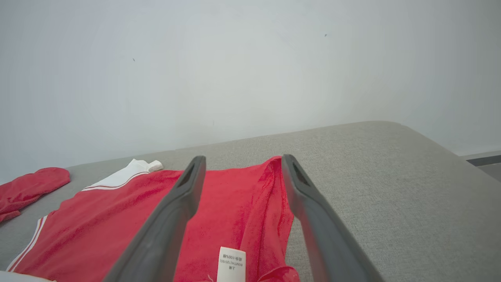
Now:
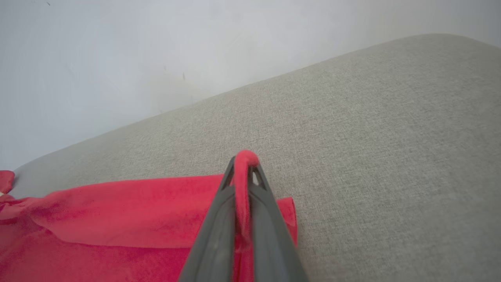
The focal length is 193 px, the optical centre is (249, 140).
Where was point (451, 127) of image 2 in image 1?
[375, 170]
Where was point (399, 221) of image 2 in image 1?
[341, 205]
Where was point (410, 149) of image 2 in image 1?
[352, 177]
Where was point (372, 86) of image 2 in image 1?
[339, 146]
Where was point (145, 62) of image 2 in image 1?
[188, 109]
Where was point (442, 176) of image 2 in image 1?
[365, 189]
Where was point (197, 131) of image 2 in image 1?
[232, 158]
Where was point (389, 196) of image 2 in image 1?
[339, 195]
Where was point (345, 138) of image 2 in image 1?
[321, 170]
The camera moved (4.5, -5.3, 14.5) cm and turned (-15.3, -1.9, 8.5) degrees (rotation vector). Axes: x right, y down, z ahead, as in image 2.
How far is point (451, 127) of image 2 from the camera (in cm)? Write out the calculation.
Match in image 1: (375, 170)
Lens distortion: too large to triangulate
Depth by eye ≈ 15.0 cm
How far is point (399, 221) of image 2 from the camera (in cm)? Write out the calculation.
Match in image 1: (341, 205)
Lens distortion: small
With the camera's turn undone = (341, 205) rotated by (15.3, 1.9, -8.5) degrees = (350, 138)
Disparity in y = 138 − 221 = -83 px
Pixels from centre = 138 − 140 = -2 px
Depth = (focal length × move down − pixels from centre × move ahead) / disparity = (193 × (-5.3) − (-2) × 14.5) / (-83) = (-1022.9 − (-29)) / (-83) = -993.9 / (-83) = 12.0 cm
